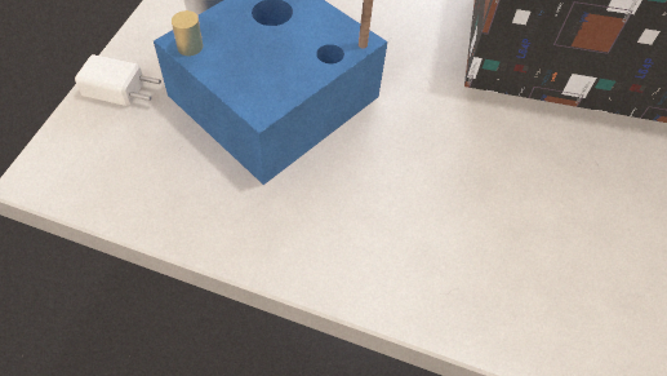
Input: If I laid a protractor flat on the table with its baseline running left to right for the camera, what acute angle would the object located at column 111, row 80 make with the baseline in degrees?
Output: 14
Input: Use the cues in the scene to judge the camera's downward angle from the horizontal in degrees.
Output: 57
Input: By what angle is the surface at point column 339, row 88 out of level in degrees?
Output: 90
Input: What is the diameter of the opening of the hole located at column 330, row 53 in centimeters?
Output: 2
